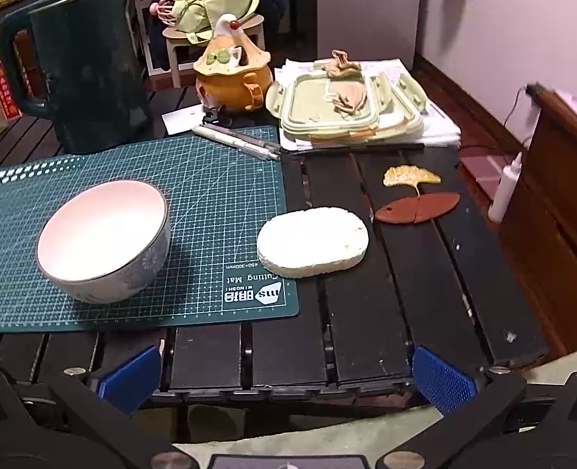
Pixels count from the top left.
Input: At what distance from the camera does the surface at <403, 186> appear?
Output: 40.1cm
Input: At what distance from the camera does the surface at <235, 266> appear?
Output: 33.2cm
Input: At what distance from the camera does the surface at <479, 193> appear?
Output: 114.3cm
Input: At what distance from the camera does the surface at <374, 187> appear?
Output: 40.2cm
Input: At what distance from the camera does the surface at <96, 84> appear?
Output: 44.2cm
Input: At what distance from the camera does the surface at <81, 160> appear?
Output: 48.1cm
